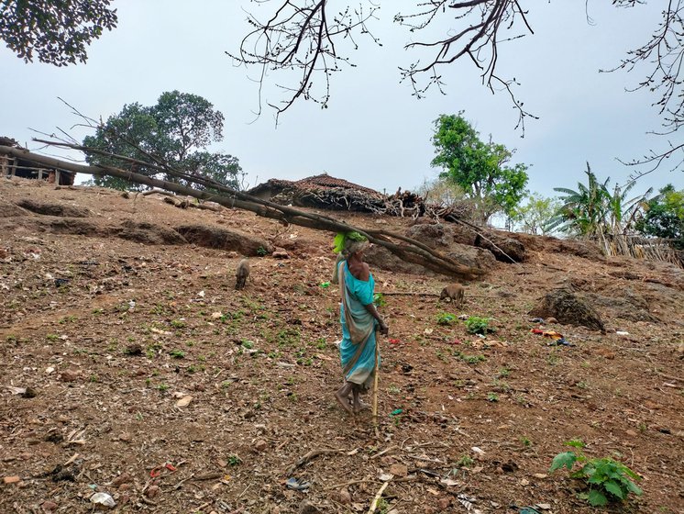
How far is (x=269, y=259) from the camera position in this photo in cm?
959

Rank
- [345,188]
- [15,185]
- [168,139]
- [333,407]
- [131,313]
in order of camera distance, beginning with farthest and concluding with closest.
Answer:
1. [168,139]
2. [345,188]
3. [15,185]
4. [131,313]
5. [333,407]

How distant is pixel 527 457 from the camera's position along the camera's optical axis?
3564 mm

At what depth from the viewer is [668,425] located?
13.7 ft

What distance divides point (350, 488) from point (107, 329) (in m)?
3.52

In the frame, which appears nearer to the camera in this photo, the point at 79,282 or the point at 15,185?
the point at 79,282

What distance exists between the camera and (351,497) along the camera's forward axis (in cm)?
310

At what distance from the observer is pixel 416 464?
11.4ft

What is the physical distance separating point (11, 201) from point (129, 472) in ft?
25.8

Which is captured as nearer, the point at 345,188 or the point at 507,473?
the point at 507,473

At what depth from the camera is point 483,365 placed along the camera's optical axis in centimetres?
541

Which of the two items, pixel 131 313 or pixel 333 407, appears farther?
pixel 131 313

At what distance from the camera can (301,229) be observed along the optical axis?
1258cm

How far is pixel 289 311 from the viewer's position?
688 centimetres

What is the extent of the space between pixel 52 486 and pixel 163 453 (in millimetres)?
687

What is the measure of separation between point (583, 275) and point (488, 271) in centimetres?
251

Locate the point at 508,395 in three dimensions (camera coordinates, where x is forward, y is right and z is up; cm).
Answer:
(463, 167, -139)

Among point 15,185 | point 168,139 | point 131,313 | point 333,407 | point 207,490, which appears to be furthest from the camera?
point 168,139

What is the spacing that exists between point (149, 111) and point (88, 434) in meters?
28.9

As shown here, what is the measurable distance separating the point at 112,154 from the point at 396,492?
2.74 metres

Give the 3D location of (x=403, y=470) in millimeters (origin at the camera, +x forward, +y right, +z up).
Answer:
(3404, 457, -1575)

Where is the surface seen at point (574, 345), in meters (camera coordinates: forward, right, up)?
(6.27, 3.16, -1.20)

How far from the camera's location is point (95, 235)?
344 inches
